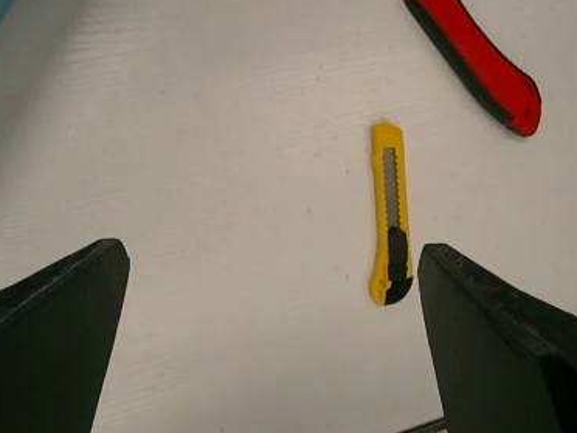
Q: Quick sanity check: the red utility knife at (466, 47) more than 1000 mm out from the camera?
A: no
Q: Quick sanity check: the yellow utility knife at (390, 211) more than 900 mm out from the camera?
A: no
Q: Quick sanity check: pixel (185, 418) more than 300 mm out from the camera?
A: yes
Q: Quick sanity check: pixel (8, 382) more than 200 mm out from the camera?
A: no
